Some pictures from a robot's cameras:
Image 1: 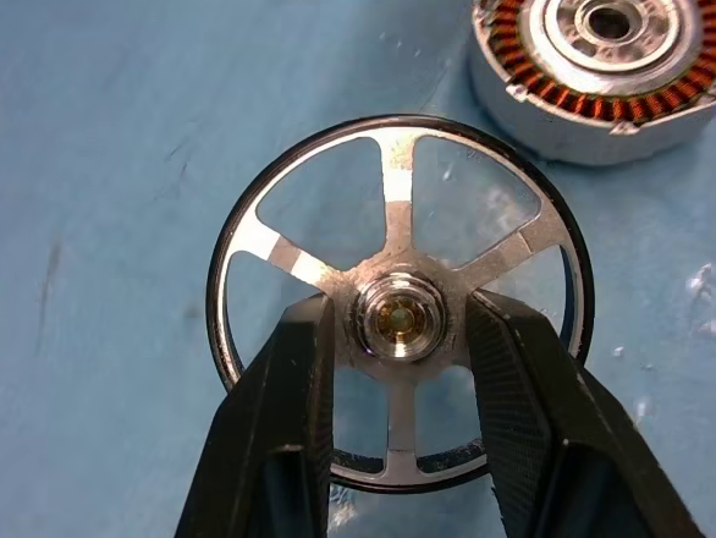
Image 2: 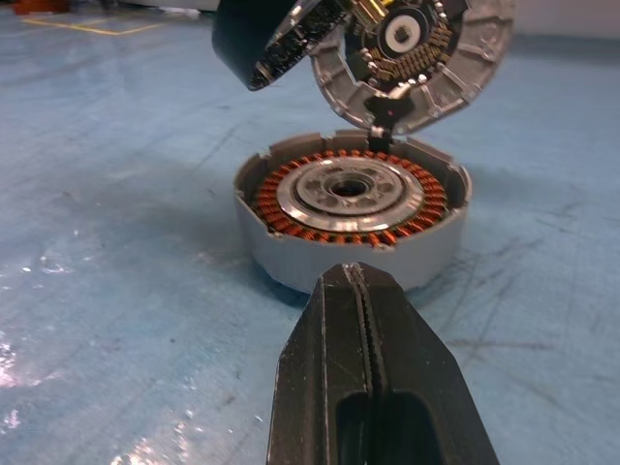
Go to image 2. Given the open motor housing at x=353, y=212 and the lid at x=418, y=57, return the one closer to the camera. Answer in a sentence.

In the comparison between the open motor housing at x=353, y=212 and the lid at x=418, y=57, the closer to the camera is the open motor housing.

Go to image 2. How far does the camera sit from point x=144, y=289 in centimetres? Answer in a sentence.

The distance between the lens and point x=144, y=289 is 16.1 cm.

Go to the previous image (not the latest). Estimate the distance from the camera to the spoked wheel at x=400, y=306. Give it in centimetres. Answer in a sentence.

The spoked wheel at x=400, y=306 is at a depth of 10.0 cm.

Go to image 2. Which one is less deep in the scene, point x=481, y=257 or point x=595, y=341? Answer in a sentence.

Point x=481, y=257 and point x=595, y=341 differ in depth, and the closer of them is point x=595, y=341.

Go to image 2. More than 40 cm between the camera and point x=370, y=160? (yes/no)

no

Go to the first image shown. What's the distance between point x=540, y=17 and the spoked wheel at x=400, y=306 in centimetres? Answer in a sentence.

The distance separating point x=540, y=17 and the spoked wheel at x=400, y=306 is roughly 12.7 cm.

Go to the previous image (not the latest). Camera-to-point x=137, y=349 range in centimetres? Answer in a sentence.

The picture puts point x=137, y=349 at a depth of 17.8 cm.

